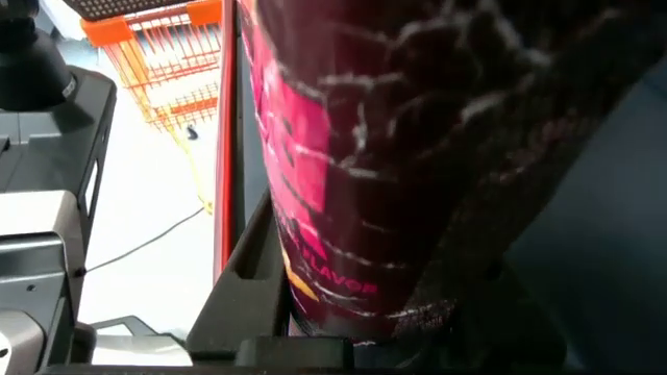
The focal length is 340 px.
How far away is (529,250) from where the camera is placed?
0.622 feet

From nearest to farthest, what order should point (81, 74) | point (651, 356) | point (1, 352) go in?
1. point (651, 356)
2. point (1, 352)
3. point (81, 74)

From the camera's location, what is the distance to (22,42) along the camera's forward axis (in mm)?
345

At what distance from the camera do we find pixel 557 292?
17.6cm

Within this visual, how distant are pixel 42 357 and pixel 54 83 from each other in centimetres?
28.8

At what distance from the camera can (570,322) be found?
16.7 centimetres

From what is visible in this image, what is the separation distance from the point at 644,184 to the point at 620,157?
21mm

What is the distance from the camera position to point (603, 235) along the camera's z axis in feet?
0.620

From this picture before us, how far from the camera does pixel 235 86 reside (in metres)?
0.273

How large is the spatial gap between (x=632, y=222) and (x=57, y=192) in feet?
1.572

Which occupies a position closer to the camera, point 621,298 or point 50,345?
point 621,298

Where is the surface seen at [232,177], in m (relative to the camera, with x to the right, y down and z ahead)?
(-0.065, -0.005, 0.220)

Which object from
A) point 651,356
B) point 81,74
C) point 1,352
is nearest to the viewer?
point 651,356

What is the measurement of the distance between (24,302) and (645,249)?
18.51 inches

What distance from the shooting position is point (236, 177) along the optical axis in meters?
0.220

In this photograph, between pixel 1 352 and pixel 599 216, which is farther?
pixel 1 352

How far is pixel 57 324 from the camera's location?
301 millimetres

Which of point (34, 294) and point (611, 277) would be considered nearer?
point (611, 277)

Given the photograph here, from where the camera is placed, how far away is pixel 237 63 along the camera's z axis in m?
0.293

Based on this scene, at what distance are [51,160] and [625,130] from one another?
51.7cm

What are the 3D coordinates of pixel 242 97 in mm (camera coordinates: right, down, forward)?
(-71, -69, 265)

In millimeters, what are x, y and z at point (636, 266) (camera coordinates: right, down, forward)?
(161, 43, 178)
